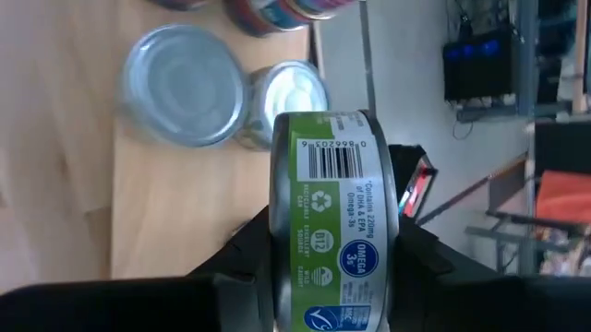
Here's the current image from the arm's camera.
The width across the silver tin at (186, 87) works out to 87 millimeters.
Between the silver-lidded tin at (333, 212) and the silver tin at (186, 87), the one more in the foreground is the silver-lidded tin.
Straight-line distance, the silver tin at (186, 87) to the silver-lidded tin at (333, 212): 172 millimeters.
